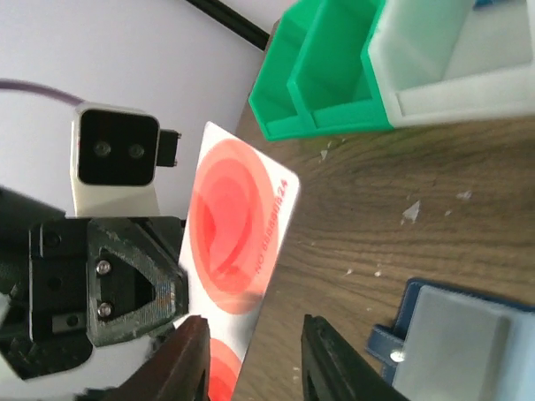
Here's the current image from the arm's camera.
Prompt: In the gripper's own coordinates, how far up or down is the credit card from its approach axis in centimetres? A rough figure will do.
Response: 3 cm up in the tool frame.

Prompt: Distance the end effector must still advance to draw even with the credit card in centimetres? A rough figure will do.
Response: Approximately 2 cm.

